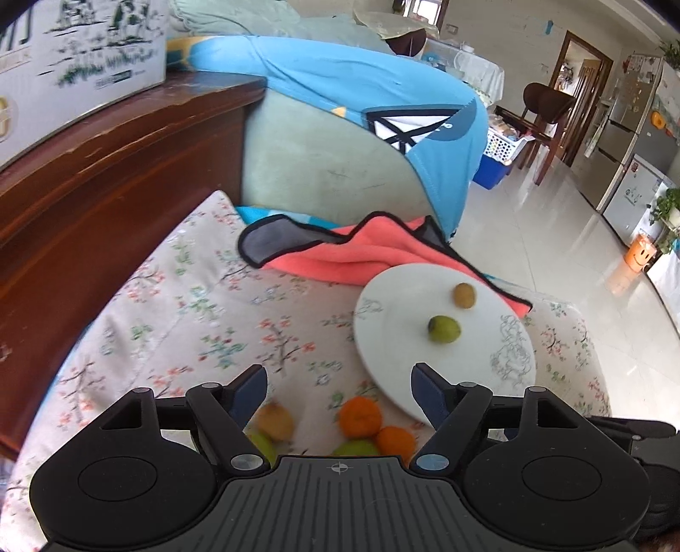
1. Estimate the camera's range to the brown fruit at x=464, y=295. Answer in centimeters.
About 33.4 centimeters.
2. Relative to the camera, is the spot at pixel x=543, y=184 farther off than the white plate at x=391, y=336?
Yes.
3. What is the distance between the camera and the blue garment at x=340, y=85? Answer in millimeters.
About 321 millimeters.
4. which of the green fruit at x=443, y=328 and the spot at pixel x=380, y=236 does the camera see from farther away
The spot at pixel x=380, y=236.
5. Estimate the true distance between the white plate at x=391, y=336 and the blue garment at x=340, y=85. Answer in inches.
About 11.6 inches.
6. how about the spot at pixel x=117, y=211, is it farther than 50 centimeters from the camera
No.
